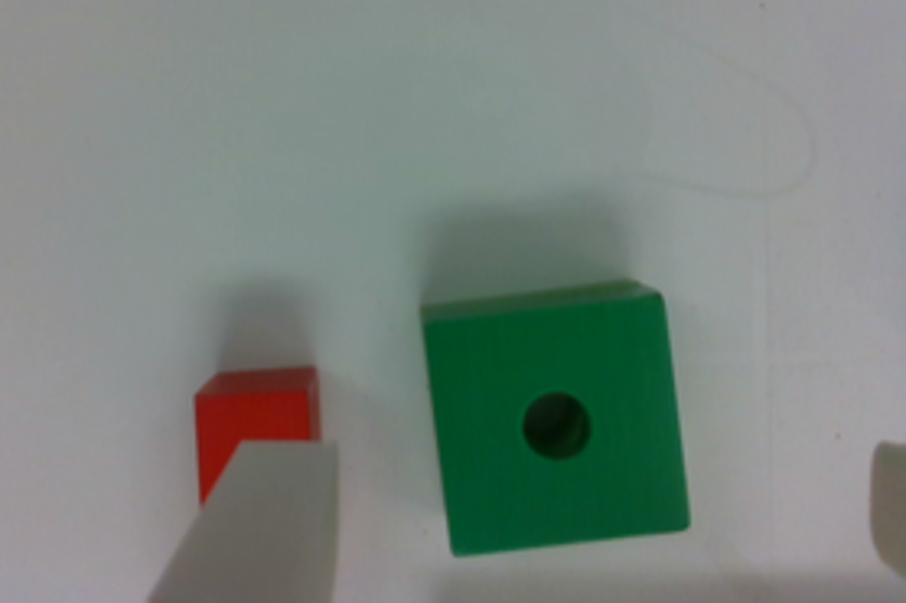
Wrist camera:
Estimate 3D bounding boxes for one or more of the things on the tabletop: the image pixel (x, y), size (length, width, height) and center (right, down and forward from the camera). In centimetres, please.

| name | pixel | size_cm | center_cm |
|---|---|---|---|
| green cube with hole | [555, 412] | [6.1, 5.9, 2.9] | [2.4, 2.7, 26.7] |

